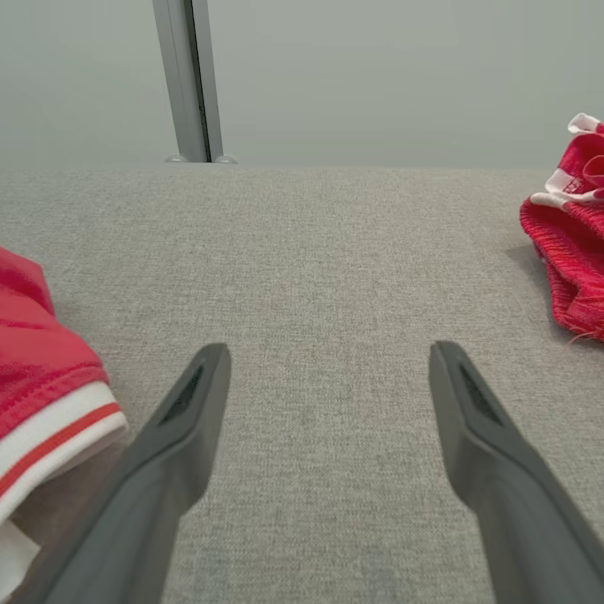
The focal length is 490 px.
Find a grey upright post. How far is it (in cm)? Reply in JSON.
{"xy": [180, 34], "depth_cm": 62.8}
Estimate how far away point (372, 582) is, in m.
0.139
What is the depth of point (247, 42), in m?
0.633
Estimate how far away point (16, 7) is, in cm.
60.0
